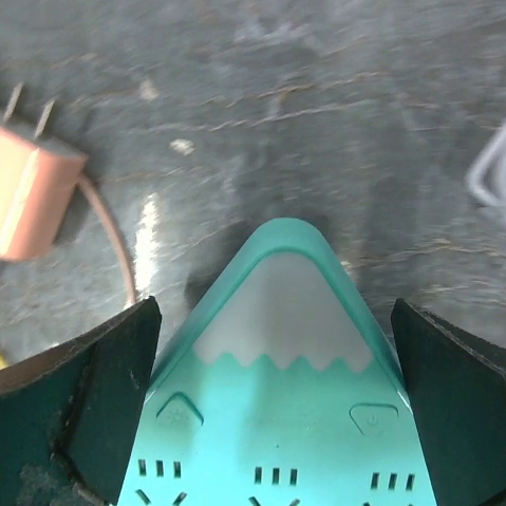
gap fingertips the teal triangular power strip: 3.3 cm
